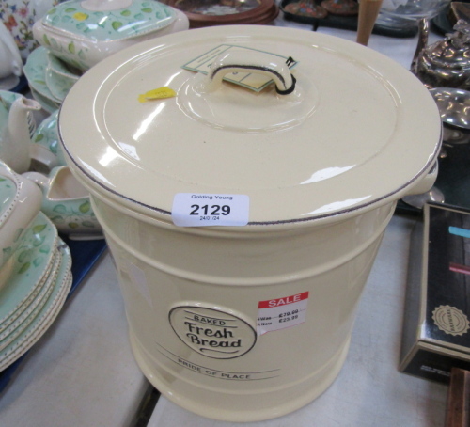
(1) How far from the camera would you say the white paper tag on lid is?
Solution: 0.428 meters
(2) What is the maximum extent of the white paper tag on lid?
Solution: 0.055 meters
